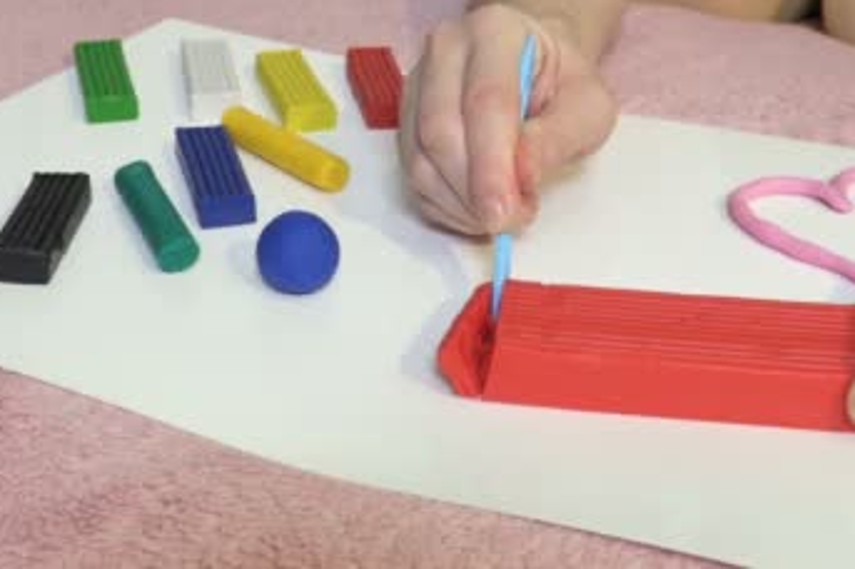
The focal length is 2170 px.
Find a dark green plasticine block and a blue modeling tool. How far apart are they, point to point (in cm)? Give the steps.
Dark green plasticine block: at (155, 215), depth ≈ 88.3 cm
Blue modeling tool: at (522, 113), depth ≈ 87.6 cm
Gap across the image ≈ 15.5 cm
Depth gap = 88.3 - 87.6 = 0.7 cm
Distance = √(gap across the image² + depth gap²) = √(15.5² + 0.7²) = 15.5 cm
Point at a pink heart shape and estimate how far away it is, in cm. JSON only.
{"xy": [838, 205], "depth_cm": 94.2}
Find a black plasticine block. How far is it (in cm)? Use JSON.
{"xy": [38, 228], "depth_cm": 86.8}
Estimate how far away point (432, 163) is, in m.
0.880
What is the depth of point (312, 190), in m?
0.939
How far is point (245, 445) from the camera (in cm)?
78.3
